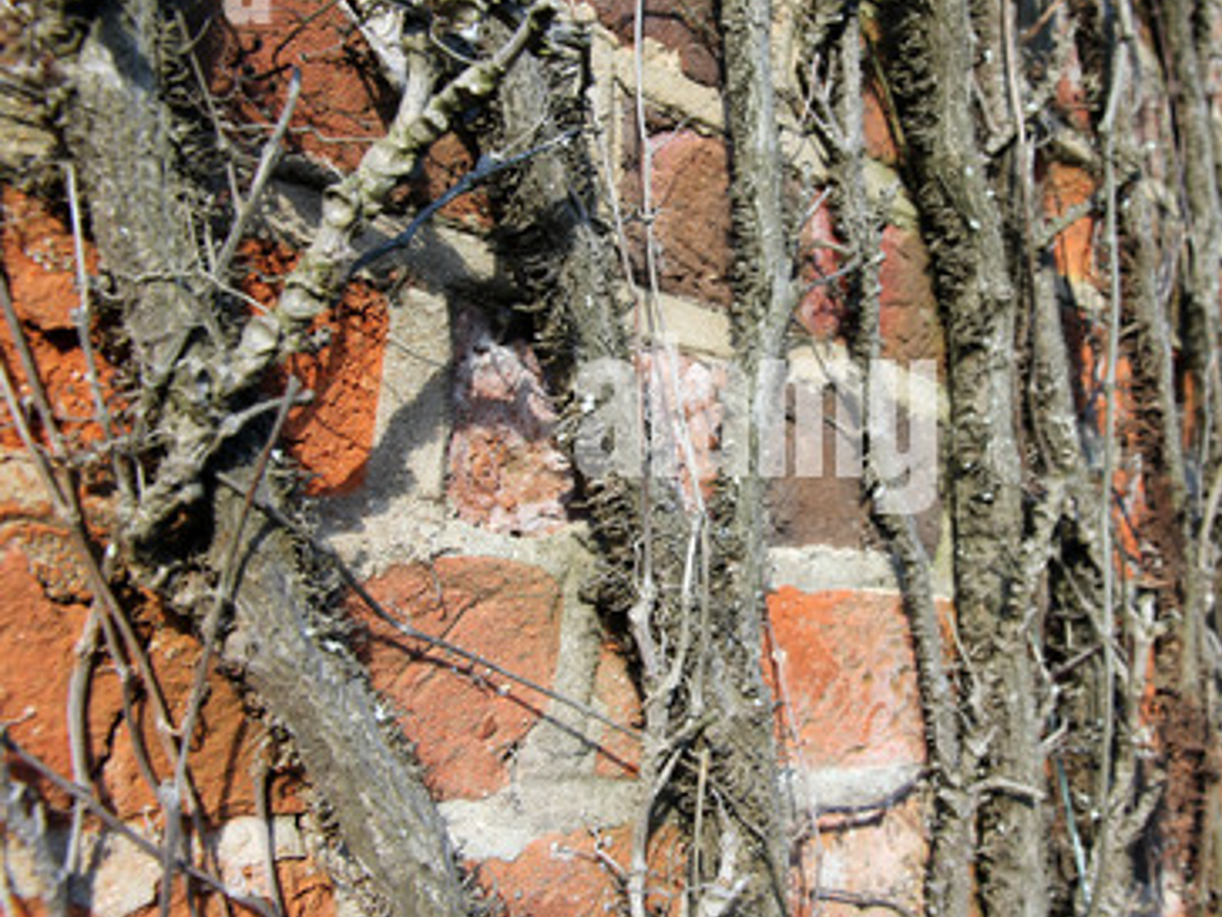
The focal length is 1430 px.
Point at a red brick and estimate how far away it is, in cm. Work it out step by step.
Pixel: (330, 374)
Edge pixels: (290, 250), (350, 492)
Size in pixels = √((350 - 290)² + (492 - 250)²) = 249 px
Actual size ≈ 6.8 cm
Depth = focal length · actual size / size in pixels = 1430 · 6.8 / 249 = 39.1 cm
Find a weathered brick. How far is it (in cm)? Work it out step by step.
Pixel: (444, 683)
Edge pixels: (464, 559), (464, 797)
Size in pixels = 797 - 559 = 238 px
Actual size ≈ 6.7 cm
Depth = focal length · actual size / size in pixels = 1430 · 6.7 / 238 = 40.3 cm
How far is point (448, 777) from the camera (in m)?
0.396
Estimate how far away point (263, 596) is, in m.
0.352
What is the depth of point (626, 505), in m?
0.421
